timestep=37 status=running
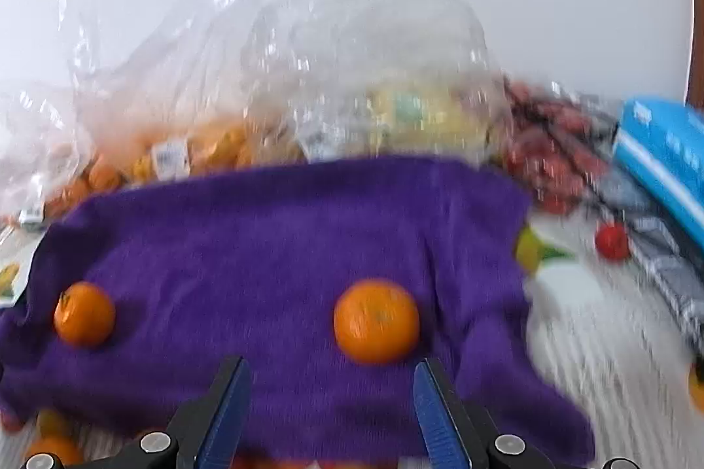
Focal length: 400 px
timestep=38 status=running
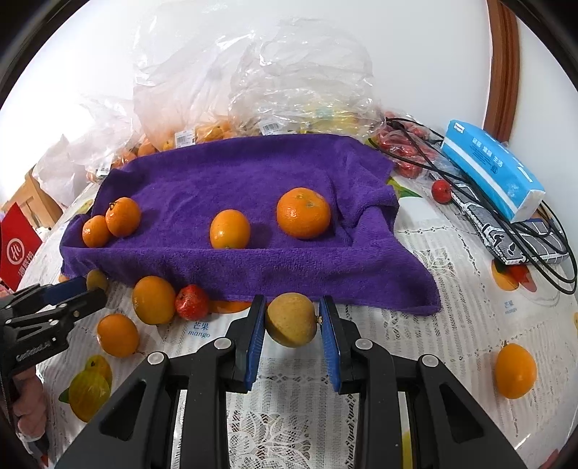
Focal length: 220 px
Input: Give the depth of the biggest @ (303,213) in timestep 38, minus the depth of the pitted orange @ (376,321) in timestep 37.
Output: -29 millimetres
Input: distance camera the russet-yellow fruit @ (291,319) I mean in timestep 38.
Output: 102 millimetres
